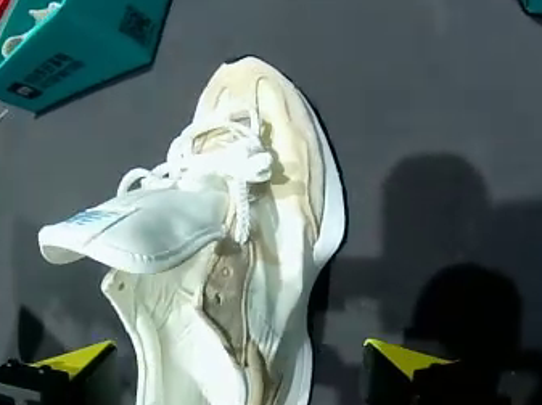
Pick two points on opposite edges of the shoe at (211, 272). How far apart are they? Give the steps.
Physical span ~ 15.7 cm
Opposite edges: (117, 313), (345, 215)
Span in pixels = sqrt((345 - 117)**2 + (313 - 215)**2) = 248 px
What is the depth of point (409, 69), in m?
0.21
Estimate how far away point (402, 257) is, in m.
0.20
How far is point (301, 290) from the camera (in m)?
0.19
